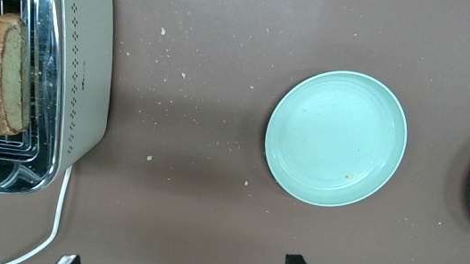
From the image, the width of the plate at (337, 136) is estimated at 199 millimetres.
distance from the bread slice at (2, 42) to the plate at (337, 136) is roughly 428 millimetres
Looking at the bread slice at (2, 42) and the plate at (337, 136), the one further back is the plate.
